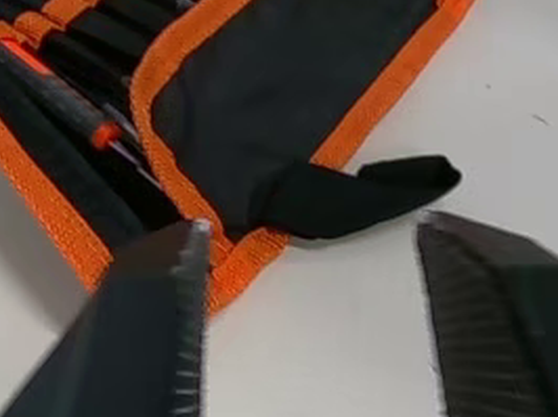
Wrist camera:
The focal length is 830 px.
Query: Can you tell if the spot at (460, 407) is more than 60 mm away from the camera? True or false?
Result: true
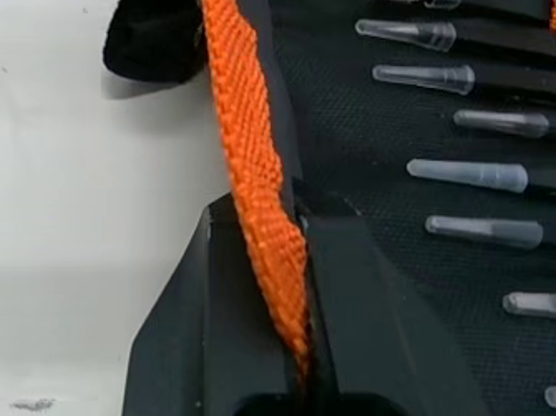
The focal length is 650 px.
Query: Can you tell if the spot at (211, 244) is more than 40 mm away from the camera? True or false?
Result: true
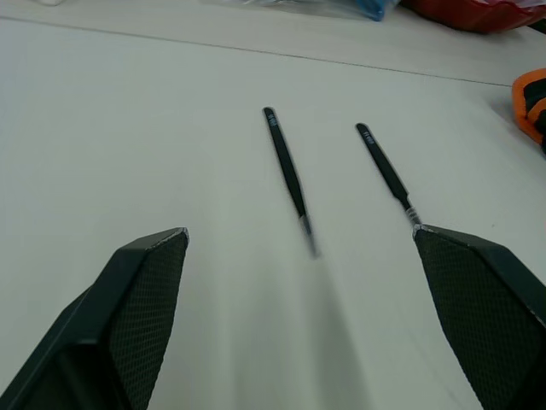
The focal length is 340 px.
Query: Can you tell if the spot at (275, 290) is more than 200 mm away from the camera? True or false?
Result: false
